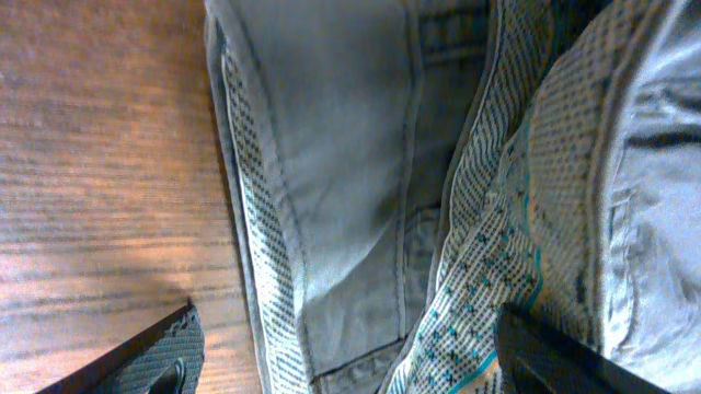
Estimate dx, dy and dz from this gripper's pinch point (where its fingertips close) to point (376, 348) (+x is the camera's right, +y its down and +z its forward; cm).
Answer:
(0.9, 1.7, 2.3)

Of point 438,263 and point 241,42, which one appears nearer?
point 241,42

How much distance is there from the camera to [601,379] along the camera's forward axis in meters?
0.058

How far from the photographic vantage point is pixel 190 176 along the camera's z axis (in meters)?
0.085

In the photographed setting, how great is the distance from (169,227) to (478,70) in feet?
0.294

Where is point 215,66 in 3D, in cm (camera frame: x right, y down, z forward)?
(-3.0, -2.9, 7.7)

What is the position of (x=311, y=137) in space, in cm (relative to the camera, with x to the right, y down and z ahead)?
(-1.0, -1.5, 8.9)

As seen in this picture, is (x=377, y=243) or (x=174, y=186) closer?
(x=174, y=186)

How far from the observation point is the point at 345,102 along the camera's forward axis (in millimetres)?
88

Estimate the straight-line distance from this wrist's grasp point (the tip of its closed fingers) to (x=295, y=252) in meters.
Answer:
0.024

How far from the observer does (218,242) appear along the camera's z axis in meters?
0.093

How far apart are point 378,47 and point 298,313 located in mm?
77

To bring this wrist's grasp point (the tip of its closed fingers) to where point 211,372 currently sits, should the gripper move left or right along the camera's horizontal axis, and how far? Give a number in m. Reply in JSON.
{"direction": "left", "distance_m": 0.041}

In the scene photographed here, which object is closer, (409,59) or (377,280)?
(409,59)

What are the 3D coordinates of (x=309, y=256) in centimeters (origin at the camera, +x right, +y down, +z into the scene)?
(-1.2, 1.6, 10.0)

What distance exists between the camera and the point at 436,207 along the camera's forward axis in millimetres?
106

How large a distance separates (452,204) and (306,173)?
1.74 inches

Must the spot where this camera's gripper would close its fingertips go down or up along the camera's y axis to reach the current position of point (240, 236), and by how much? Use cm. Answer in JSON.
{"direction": "up", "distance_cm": 2.3}

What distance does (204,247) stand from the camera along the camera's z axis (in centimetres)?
9.2

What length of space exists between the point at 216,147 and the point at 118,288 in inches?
1.69

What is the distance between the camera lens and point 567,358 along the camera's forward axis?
6.5 cm

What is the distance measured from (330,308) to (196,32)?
82 millimetres

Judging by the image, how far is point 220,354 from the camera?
10.5 cm

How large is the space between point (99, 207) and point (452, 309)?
97 millimetres

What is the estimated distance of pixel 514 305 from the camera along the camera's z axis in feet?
0.295
